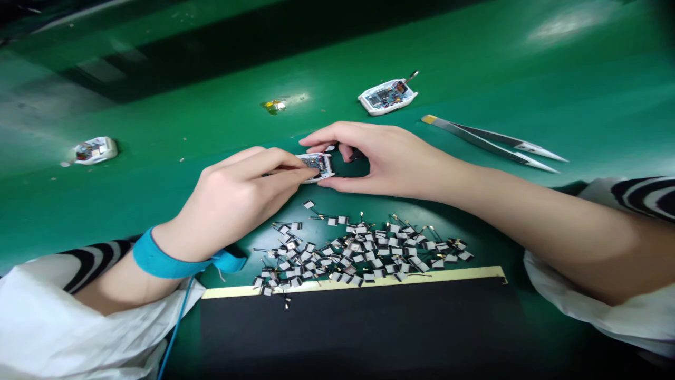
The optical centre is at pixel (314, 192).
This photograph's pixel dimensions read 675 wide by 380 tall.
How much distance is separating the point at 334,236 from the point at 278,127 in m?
0.17

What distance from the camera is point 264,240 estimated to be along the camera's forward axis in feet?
0.54

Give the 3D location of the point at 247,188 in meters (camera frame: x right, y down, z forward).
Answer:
(-0.038, -0.003, 0.093)

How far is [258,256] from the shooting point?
16.1 cm

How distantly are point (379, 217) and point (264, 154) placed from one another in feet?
0.40

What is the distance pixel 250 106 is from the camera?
0.19 metres

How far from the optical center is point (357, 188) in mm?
134

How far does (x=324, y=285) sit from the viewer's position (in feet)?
0.47

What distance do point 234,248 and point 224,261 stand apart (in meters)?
0.02

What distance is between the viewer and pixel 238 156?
0.11 m

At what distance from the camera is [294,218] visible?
163 millimetres

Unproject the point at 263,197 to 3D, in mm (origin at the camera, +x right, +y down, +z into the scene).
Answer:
(-30, 4, 98)

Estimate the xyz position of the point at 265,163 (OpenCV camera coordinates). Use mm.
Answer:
(-32, -26, 108)

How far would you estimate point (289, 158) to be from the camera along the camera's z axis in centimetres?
12.2

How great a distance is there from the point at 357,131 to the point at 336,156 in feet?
0.18

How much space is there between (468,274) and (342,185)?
140 millimetres

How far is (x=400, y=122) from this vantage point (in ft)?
0.56
